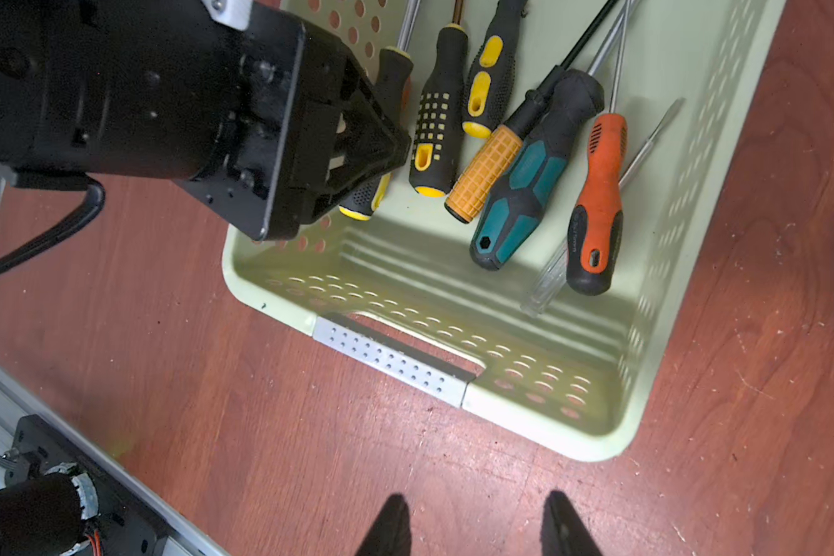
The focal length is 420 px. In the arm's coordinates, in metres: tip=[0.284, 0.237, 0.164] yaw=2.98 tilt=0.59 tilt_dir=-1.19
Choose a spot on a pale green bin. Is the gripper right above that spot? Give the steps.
Pale green bin: at (564, 383)
Going straight down, the gripper lands at: (537, 420)
Offset right in the picture ≈ 0.005 m
Offset up in the picture ≈ 0.005 m
Picture right, in the arm's axes = (cos(yaw), sin(yaw)) = (cos(2.98), sin(2.98)) = (-0.987, 0.161)
Picture up, in the arm's axes = (-sin(yaw), cos(yaw)) = (-0.161, -0.987)
Move = offset right × picture right + offset up × picture up = 0.005 × (-0.987, 0.161) + 0.005 × (-0.161, -0.987) = (-0.006, -0.004) m
Goal = tip + move = (0.284, 0.237) + (-0.006, -0.004) = (0.278, 0.233) m
Length of the move = √((-0.006)² + (-0.004)²) = 0.007 m
Lined up (within 0.02 m)? 0.007 < 0.02, so yes
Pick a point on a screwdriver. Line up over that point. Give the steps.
Screwdriver: at (494, 68)
Going straight down, the gripper lands at: (537, 420)
Offset right in the picture ≈ -0.034 m
Offset up in the picture ≈ 0.165 m
Picture right, in the arm's axes = (cos(yaw), sin(yaw)) = (cos(2.98), sin(2.98)) = (-0.987, 0.161)
Picture up, in the arm's axes = (-sin(yaw), cos(yaw)) = (-0.161, -0.987)
Move = offset right × picture right + offset up × picture up = -0.034 × (-0.987, 0.161) + 0.165 × (-0.161, -0.987) = (0.007, -0.168) m
Goal = tip + move = (0.284, 0.237) + (0.007, -0.168) = (0.291, 0.069) m
Length of the move = √(0.007² + (-0.168)²) = 0.168 m
Already lined up (within 0.02 m)? 0.168 ≥ 0.02, so no
